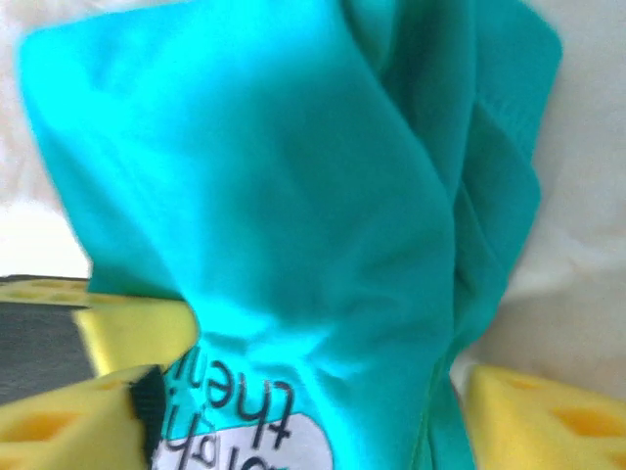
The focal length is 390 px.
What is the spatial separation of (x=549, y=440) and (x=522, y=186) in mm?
54

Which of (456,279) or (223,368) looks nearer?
(456,279)

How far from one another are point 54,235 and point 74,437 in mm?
238

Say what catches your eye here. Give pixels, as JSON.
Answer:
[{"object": "teal cloth", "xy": [294, 225]}]

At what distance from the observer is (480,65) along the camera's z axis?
87mm

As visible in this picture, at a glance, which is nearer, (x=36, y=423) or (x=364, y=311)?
(x=36, y=423)

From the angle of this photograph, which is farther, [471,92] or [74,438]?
[471,92]

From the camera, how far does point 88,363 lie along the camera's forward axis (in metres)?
0.12

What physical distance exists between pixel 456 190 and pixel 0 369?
5.23 inches

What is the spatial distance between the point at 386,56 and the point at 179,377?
0.393ft

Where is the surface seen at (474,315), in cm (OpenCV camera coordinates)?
(4.1, 2.0, 9.8)

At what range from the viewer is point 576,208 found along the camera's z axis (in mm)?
86

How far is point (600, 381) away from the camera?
0.285 ft

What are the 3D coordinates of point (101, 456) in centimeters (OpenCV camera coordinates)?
(-3.8, 3.9, 6.9)

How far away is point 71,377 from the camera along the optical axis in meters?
0.12

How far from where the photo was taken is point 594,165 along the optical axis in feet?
0.27

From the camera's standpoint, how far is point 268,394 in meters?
0.12

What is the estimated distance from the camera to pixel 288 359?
11.2 centimetres
